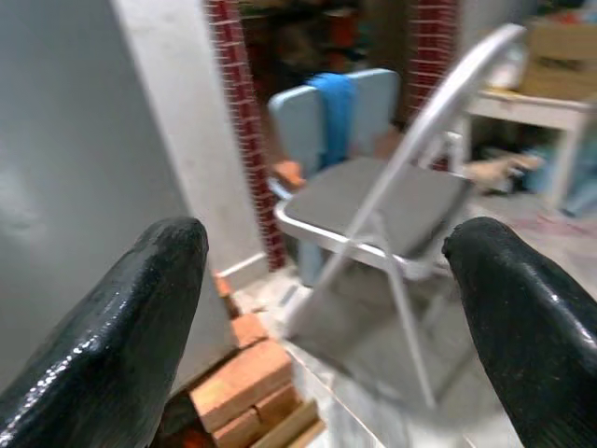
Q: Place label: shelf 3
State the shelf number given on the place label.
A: Shelf 3
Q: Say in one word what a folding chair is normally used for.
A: Sitting
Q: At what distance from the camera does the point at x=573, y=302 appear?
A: 63mm
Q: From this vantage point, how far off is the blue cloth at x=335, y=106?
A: 924mm
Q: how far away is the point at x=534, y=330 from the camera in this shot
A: 67mm
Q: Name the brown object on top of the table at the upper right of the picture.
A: A cardboard box
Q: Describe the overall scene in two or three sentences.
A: A folding chair with a grey seat and a silver metal frame stands on a pale floor in a cluttered room. Reddish-orange bricks lie on the floor in front of it, and a large grey surface fills the left side. Two shiny black gripper fingers reach in from the lower corners, and a table with a cardboard box on it is in the background.
